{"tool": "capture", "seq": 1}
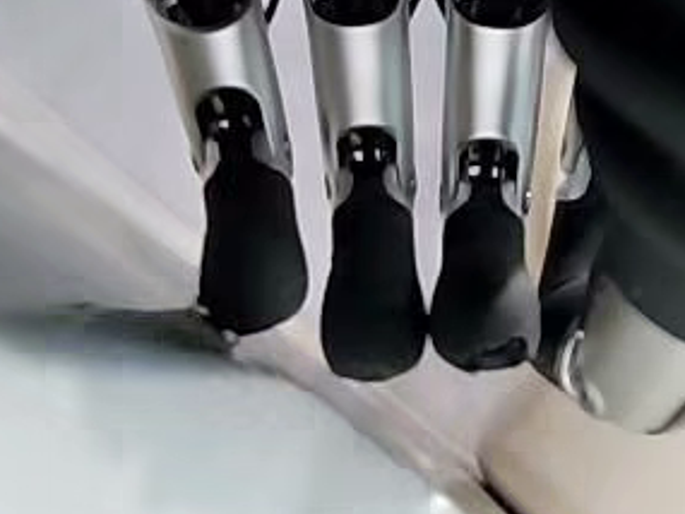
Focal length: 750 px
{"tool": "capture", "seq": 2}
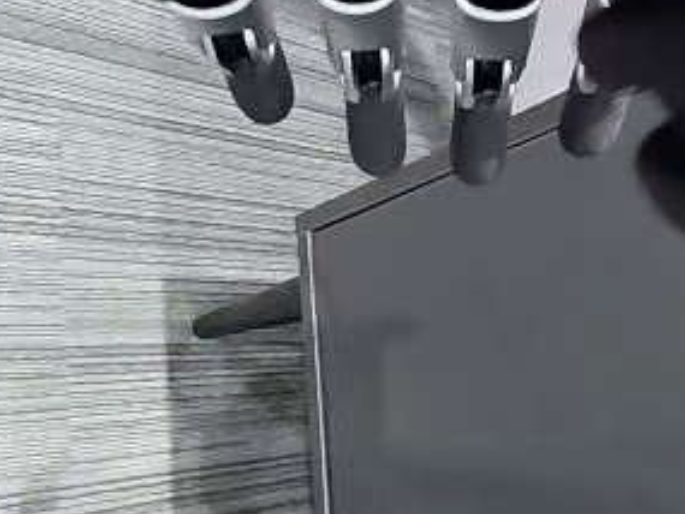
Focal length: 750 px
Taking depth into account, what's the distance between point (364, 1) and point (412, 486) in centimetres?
about 39.7 cm
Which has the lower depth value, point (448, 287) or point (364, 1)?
point (364, 1)
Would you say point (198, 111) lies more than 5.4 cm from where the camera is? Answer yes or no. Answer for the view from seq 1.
yes
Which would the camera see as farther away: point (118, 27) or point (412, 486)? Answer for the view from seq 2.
point (118, 27)
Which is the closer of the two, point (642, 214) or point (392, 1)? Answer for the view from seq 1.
point (642, 214)
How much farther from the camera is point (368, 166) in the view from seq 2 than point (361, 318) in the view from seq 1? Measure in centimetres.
4.2 cm
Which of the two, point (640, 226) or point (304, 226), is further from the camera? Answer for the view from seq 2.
point (304, 226)
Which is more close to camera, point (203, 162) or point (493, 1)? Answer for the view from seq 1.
point (493, 1)
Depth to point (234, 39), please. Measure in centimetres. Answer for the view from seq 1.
about 12.8 cm
